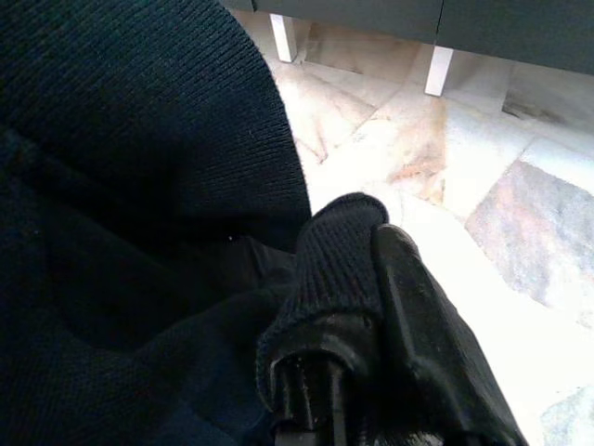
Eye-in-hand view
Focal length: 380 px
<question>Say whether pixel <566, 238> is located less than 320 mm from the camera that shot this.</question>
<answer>no</answer>
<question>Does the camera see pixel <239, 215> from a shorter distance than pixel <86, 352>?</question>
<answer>no</answer>
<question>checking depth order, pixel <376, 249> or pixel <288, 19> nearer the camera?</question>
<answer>That would be pixel <376, 249>.</answer>
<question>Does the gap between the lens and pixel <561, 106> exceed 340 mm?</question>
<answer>yes</answer>
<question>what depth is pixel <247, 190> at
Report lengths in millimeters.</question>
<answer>Somewhere near 96 mm.</answer>
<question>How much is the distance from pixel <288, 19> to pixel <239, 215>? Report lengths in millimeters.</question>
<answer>Roughly 948 mm.</answer>
